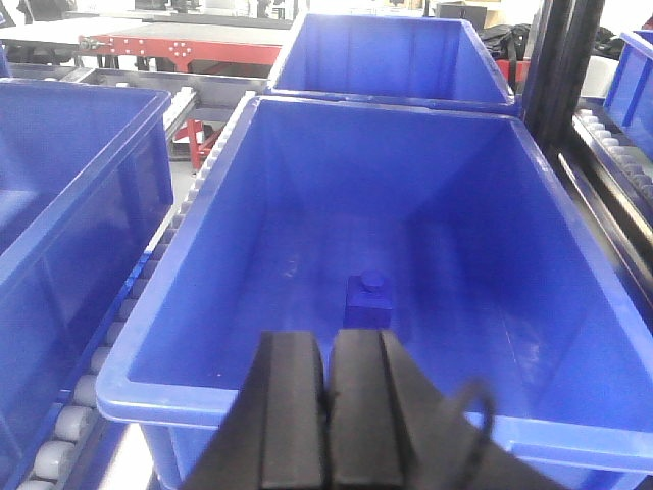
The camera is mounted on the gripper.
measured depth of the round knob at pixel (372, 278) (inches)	19.7
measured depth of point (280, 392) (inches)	3.6
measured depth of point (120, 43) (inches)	59.8
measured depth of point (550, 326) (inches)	18.2
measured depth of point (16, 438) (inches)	16.1
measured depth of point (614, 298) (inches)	14.8
